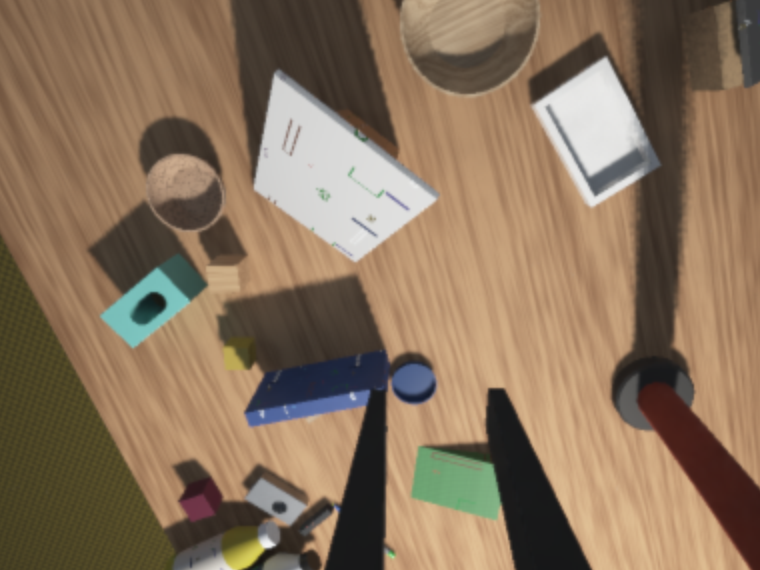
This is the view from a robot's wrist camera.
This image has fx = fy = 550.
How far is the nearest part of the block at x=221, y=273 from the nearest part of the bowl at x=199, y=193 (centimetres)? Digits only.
3
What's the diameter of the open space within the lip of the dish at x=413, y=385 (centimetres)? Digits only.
5
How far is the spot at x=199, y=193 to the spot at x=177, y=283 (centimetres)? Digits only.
10
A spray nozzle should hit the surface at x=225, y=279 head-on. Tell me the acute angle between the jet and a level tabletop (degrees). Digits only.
90
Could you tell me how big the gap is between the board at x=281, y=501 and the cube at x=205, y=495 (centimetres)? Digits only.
3
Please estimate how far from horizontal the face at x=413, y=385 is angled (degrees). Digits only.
0
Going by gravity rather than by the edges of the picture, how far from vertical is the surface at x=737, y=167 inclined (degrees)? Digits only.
90
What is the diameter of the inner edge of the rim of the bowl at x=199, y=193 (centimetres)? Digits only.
8
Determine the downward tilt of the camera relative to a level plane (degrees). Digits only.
71
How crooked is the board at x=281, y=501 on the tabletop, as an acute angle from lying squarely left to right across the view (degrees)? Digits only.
36
